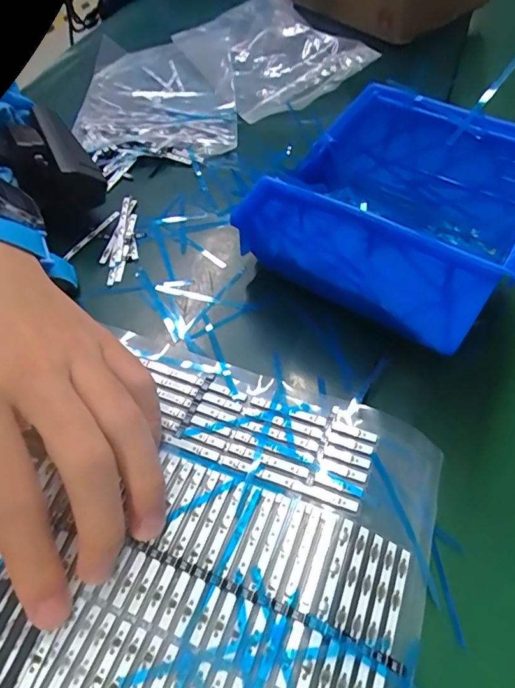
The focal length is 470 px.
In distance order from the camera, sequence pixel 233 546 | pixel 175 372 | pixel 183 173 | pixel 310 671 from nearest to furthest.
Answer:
pixel 310 671, pixel 233 546, pixel 175 372, pixel 183 173

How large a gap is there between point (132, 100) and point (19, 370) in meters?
0.314

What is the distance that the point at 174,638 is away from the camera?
17.1 cm

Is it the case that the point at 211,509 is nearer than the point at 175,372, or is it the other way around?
the point at 211,509

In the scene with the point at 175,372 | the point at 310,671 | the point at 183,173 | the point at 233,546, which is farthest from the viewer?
the point at 183,173

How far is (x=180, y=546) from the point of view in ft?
0.625

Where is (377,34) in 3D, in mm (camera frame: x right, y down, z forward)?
(120, -311, 467)

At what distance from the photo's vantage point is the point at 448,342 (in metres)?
0.232

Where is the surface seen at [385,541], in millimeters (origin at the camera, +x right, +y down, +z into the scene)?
(52, 79, 190)

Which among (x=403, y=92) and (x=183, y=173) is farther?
(x=183, y=173)

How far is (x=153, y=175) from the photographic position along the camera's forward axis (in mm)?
347

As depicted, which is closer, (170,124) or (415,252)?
(415,252)

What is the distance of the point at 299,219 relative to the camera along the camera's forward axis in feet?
0.762

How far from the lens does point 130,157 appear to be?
35.1 centimetres

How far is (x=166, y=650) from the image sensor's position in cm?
16.9

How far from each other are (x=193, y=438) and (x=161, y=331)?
0.069m

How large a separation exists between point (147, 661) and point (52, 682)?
3.3cm

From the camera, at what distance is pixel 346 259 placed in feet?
0.770

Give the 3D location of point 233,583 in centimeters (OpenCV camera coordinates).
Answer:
(-0.9, 9.0, 18.0)

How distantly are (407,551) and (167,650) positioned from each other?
0.322 feet

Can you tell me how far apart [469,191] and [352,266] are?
0.306 feet

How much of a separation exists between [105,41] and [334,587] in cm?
48.4

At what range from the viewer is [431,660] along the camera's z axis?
0.176m
